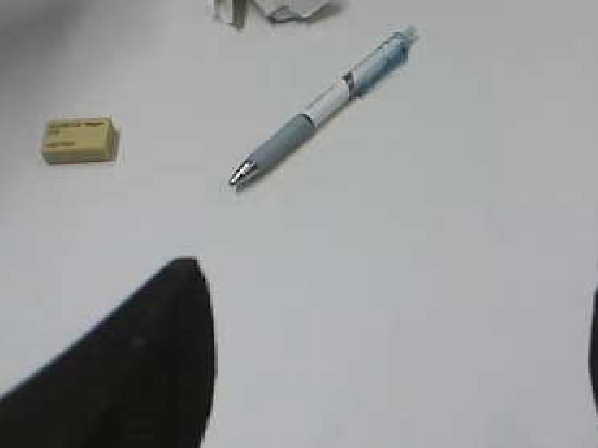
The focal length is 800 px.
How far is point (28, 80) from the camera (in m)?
0.44
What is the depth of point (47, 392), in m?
0.08
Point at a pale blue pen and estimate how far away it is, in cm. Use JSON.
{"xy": [389, 56], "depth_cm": 44.8}
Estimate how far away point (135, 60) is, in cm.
45.2
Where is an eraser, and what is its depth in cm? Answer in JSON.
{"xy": [72, 138], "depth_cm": 40.3}
